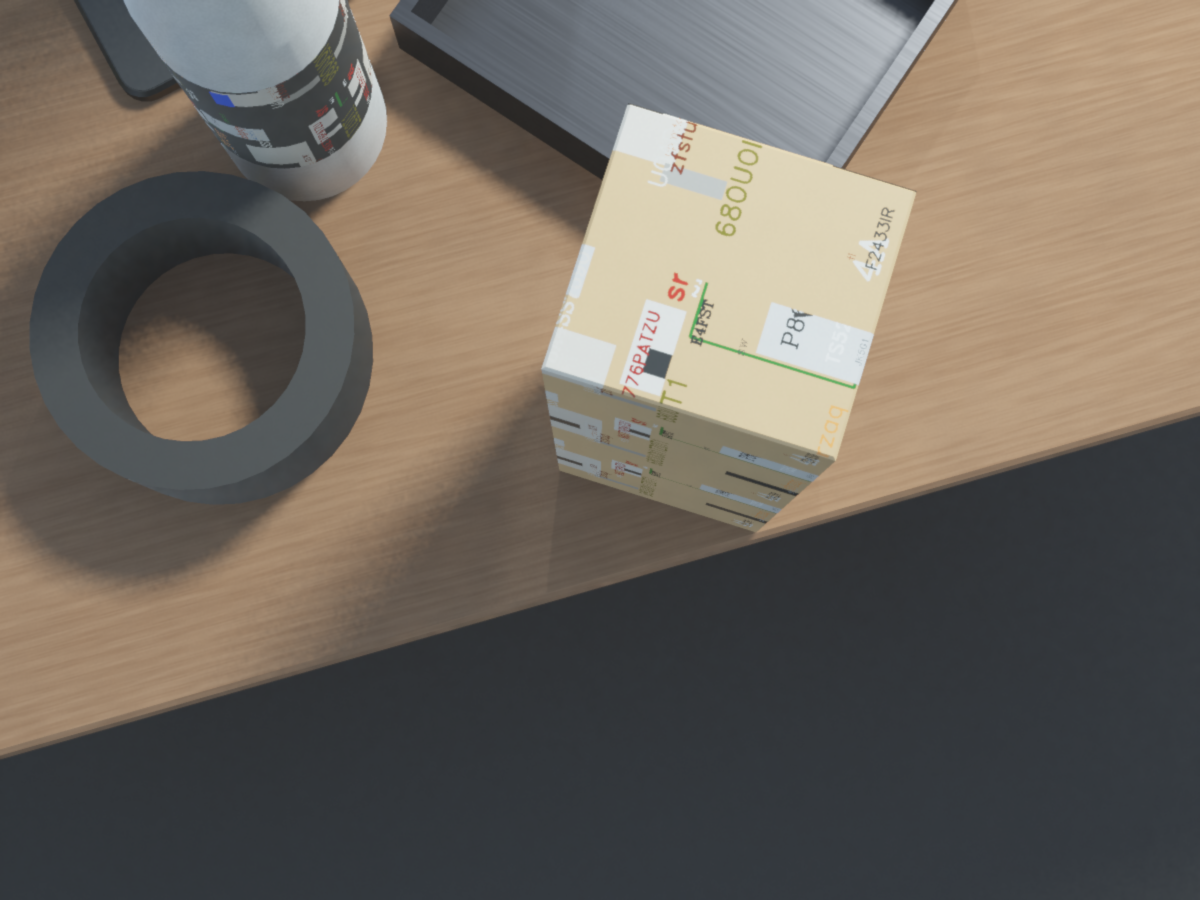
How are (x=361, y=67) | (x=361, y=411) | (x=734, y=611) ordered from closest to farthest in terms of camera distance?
(x=361, y=67) < (x=361, y=411) < (x=734, y=611)

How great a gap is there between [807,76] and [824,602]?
856mm

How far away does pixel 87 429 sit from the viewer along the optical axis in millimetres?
553

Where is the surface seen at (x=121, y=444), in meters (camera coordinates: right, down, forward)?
(-0.158, -0.002, 0.552)

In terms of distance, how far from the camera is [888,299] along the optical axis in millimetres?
608

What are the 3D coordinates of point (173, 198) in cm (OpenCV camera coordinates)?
(-14.4, -8.5, 56.3)

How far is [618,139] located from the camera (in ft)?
1.340

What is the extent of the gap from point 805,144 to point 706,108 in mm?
39

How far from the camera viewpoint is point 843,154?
58.3cm

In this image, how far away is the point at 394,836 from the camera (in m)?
1.394

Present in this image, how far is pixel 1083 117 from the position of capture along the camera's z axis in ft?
2.026

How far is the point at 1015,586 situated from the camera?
1423mm

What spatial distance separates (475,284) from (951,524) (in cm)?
90.0

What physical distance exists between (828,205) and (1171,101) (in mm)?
273

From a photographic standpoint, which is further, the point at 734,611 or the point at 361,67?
the point at 734,611

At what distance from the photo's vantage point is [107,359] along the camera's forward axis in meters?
0.590

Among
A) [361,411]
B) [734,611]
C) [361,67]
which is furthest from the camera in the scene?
[734,611]

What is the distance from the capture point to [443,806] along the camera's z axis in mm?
1398

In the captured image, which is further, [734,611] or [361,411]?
[734,611]

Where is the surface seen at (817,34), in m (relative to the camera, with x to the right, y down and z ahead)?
(0.080, -0.154, 0.619)

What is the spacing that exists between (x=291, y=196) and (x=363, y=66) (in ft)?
0.234

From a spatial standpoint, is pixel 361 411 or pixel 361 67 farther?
pixel 361 411

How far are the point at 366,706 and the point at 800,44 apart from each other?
91.2 cm
